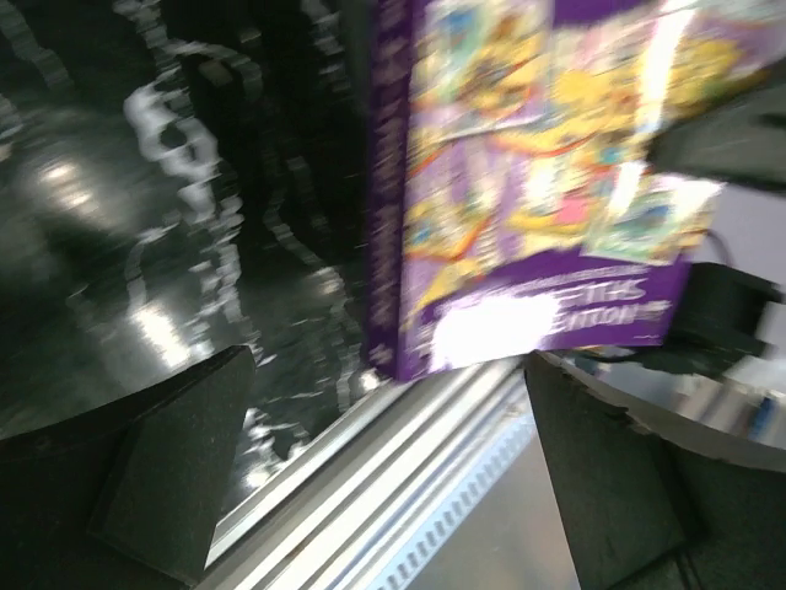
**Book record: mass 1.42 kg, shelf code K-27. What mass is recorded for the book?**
1.42 kg

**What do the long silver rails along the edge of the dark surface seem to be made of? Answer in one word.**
Metal

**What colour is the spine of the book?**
The spine of the book is purple.

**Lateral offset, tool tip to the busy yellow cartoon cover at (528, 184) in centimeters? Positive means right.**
+4.9

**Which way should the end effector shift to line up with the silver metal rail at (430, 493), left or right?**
right

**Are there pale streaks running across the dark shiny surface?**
Yes, pale vein-like streaks run across the dark surface.

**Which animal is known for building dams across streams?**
The beaver

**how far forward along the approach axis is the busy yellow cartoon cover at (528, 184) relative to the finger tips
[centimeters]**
6.0

